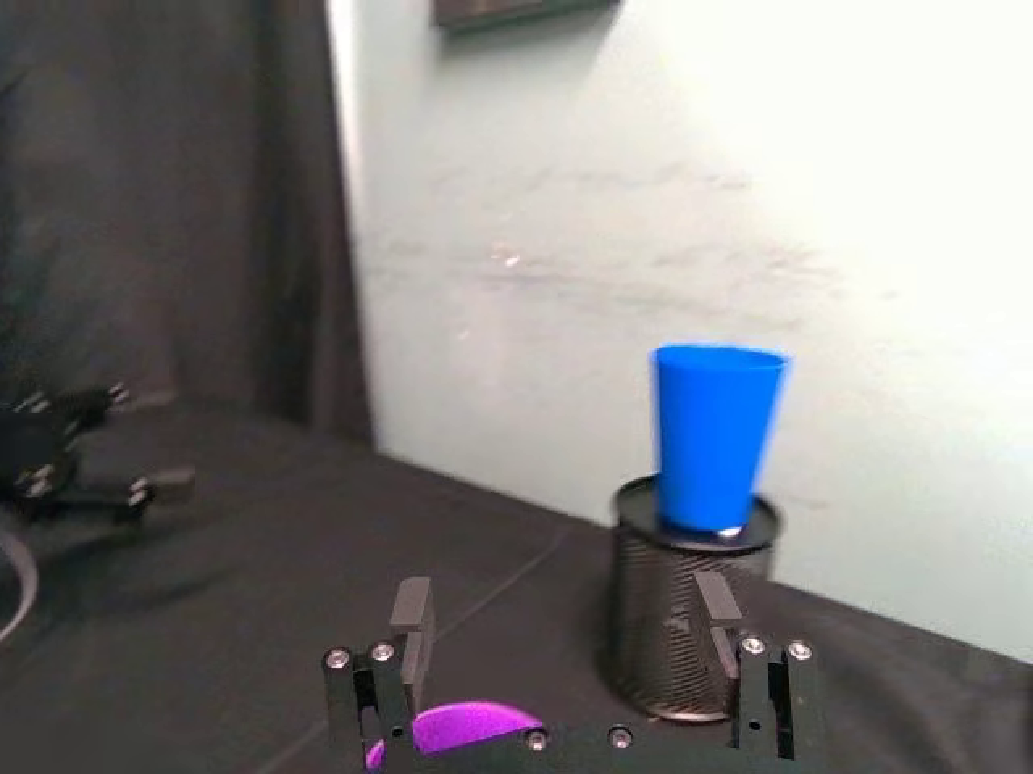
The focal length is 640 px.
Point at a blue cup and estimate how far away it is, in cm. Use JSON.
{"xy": [715, 391], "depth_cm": 28.0}
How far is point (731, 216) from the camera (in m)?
0.667
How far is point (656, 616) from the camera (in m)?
0.303
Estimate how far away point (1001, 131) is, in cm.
52.1
